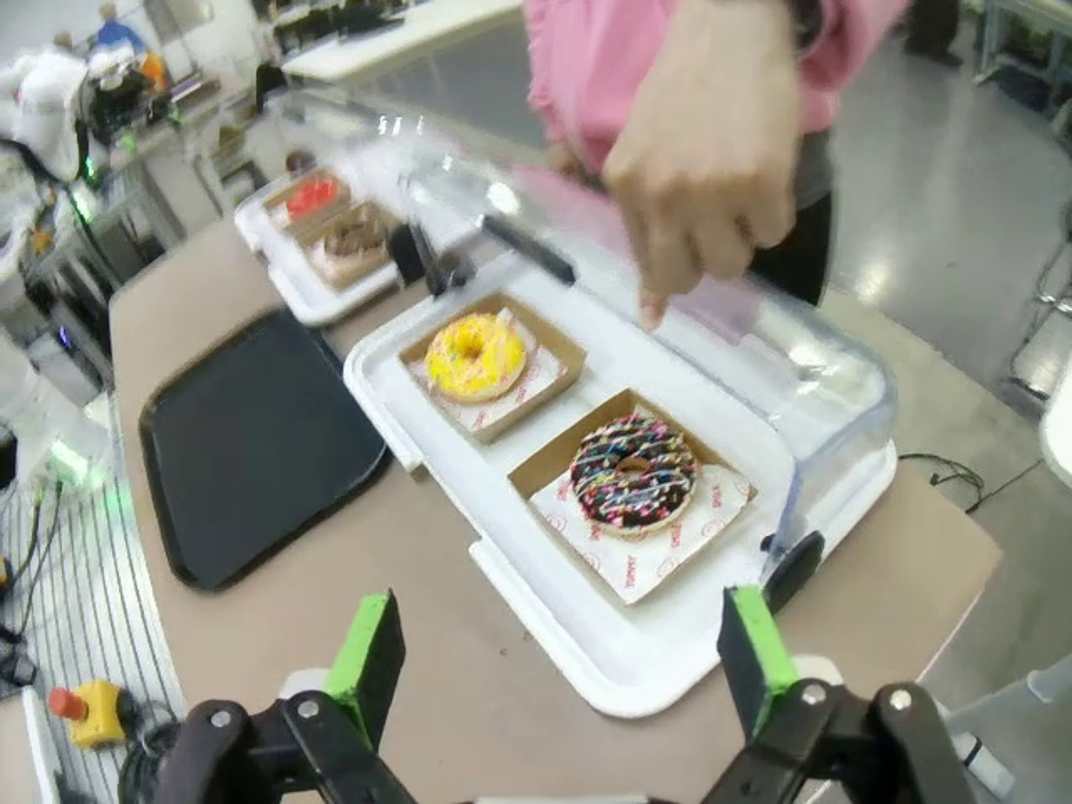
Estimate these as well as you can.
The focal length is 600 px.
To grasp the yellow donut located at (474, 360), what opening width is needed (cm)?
8.8cm
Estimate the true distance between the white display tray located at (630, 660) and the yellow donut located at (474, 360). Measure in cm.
29.4cm
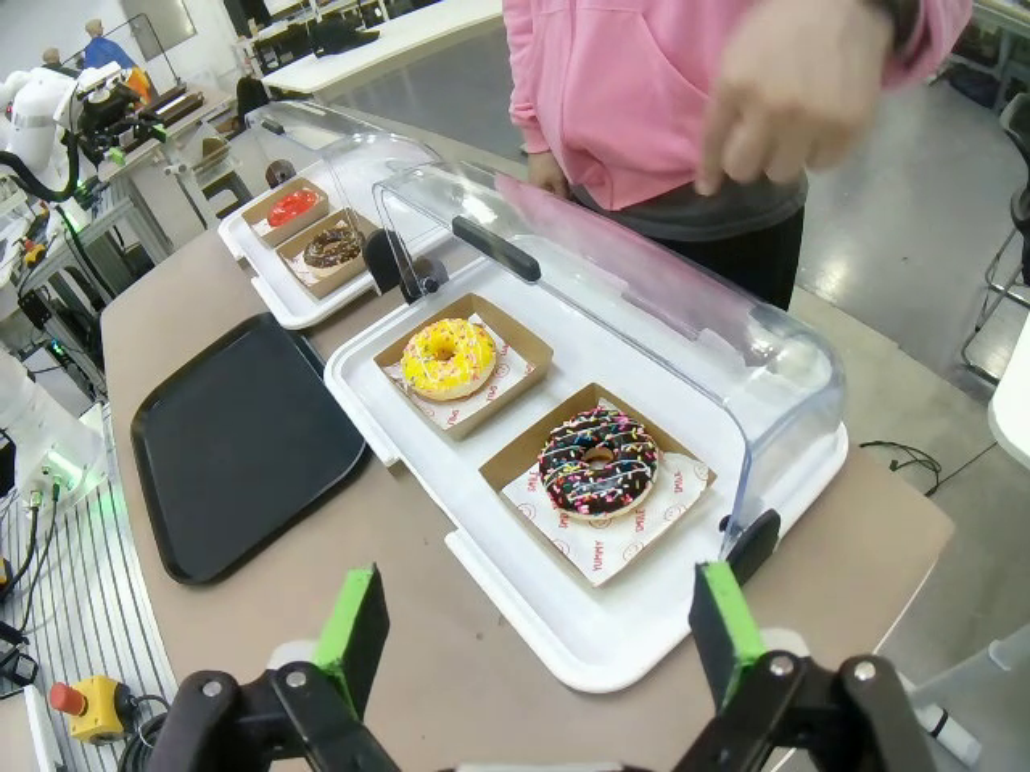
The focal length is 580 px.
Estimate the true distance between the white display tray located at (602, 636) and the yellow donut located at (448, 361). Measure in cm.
29.1cm
